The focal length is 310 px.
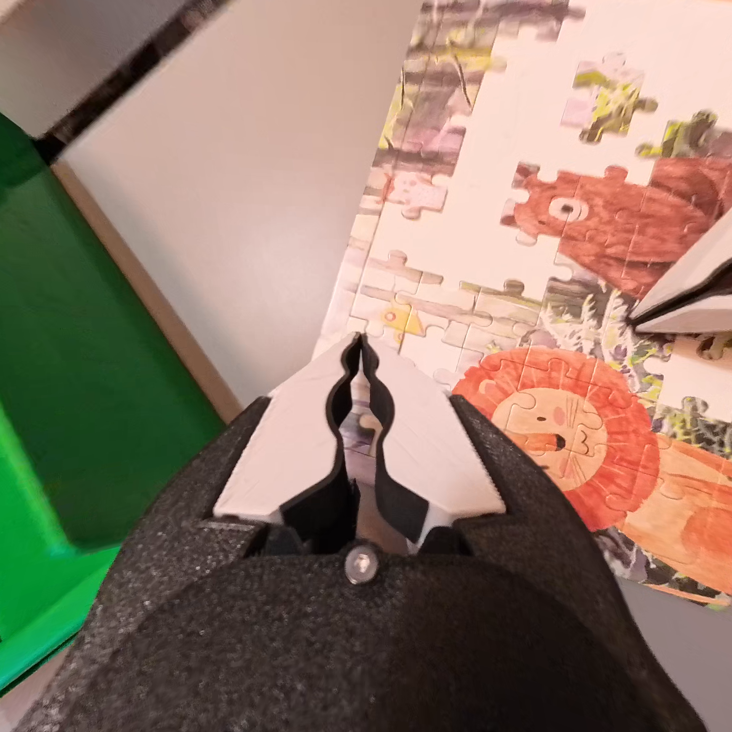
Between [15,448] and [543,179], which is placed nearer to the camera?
[15,448]

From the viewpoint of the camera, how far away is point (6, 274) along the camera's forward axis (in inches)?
4.19

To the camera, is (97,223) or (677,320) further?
(97,223)

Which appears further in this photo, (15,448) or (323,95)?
(323,95)

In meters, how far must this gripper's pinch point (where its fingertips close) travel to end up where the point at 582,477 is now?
0.12

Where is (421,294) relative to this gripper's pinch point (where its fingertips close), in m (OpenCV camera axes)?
(0.029, -0.024, 0.011)

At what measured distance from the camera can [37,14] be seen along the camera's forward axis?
0.21m

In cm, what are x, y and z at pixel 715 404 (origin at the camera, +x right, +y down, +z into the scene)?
(16.2, 1.8, 14.3)

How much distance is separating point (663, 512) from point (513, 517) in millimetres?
139

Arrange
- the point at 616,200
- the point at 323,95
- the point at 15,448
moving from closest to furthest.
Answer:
the point at 15,448 < the point at 616,200 < the point at 323,95

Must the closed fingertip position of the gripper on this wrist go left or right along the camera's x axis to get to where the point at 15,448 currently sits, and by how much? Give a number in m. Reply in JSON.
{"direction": "left", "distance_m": 0.083}

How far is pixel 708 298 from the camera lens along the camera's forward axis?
0.394 feet

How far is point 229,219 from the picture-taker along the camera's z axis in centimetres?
18.2

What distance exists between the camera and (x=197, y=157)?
18.7cm

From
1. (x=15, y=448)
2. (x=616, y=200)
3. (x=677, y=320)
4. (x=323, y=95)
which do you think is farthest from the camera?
(x=323, y=95)

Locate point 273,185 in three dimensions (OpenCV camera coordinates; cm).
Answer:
(-5.4, -10.5, 17.9)

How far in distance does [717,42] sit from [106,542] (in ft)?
1.06

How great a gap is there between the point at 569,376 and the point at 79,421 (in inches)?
7.73

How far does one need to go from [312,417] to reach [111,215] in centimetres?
20.9

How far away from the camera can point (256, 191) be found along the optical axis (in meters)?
0.18

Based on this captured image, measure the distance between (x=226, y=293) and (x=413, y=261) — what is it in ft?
0.36

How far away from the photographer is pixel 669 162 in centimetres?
15.2

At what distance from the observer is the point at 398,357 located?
4.50 inches

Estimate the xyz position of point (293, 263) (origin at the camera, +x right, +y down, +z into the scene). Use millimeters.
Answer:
(-41, -58, 175)

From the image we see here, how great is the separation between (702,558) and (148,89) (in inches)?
15.56

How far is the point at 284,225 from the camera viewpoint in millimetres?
177

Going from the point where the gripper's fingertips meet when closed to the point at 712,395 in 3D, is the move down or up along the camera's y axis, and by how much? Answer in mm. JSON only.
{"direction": "down", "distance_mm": 28}
